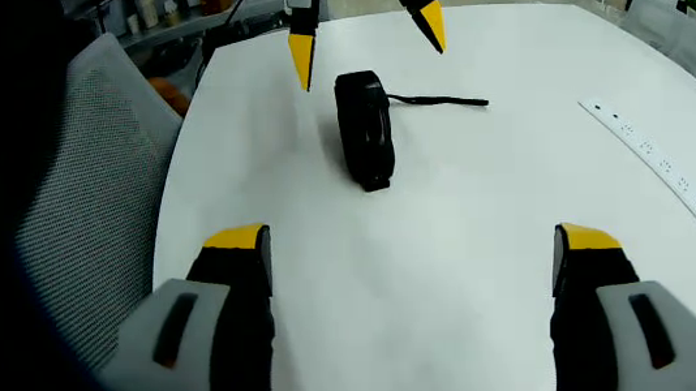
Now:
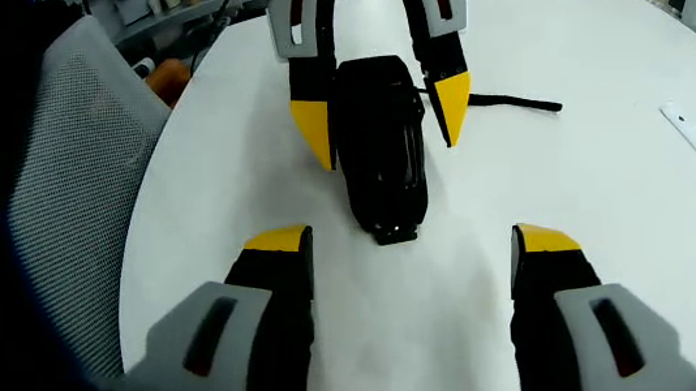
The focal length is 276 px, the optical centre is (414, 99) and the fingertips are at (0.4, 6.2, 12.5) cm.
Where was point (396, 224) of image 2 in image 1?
[376, 175]
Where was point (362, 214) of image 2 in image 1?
[354, 172]
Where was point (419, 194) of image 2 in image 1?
[390, 153]
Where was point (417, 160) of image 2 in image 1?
[388, 132]
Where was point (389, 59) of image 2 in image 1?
[365, 72]
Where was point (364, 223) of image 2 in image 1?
[355, 175]
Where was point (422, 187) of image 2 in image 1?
[391, 150]
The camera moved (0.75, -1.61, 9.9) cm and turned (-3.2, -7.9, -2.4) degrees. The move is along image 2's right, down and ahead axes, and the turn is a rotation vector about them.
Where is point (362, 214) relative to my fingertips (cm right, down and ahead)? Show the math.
Match in image 1: (354, 172)
Lens distortion: too large to triangulate
Depth by eye ≈ 14.4 cm
Right of the camera ≈ -2.9 cm
Down from the camera ≈ 6.5 cm
Offset = (right, down, depth) - fingertips = (-2.9, 6.5, 14.4) - (0.4, 6.2, 12.5) = (-3.3, 0.3, 1.9) cm
Would the fingertips close on that exact spot? no
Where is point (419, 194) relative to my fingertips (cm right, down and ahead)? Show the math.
Match in image 1: (390, 153)
Lens distortion: small
With the camera's turn undone = (390, 153) rotated by (3.2, 7.9, 2.4) degrees = (426, 137)
Disparity in y = 137 - 194 = -57 px
Pixels from centre = 137 - 99 = 38 px
Depth = (focal length × move down - pixels from centre × move ahead) / disparity = (276 × (-1.61) - 38 × 9.9) / (-57) = (-444.36 - 376.2) / (-57) = -820.56 / (-57) = 14.4 cm
Right of the camera ≈ 0.3 cm
Down from the camera ≈ 5.2 cm
Offset = (right, down, depth) - fingertips = (0.3, 5.2, 14.4) - (0.4, 6.2, 12.5) = (-0.1, -1.0, 1.9) cm
Would the fingertips close on that exact spot? no
